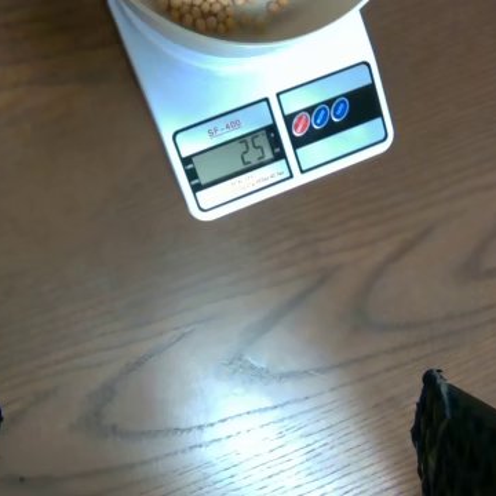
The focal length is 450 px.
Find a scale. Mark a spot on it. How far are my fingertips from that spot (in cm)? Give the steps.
Where the fingertips would meet: at (206, 406), depth ≈ 9.5 cm
Scale: at (272, 117), depth ≈ 29.1 cm
Forward = object depth - fingertip depth = 29.1 - 9.5 = 19.6 cm
Right of the fingertips ≈ 4.0 cm
Down from the fingertips ≈ -11.8 cm
Distance = √(forward² + right² + down²) = √(19.6² + 4.0² + (-11.8)²) = 23.2 cm
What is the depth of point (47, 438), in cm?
31.0
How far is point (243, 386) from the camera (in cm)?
32.4
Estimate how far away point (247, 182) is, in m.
0.296
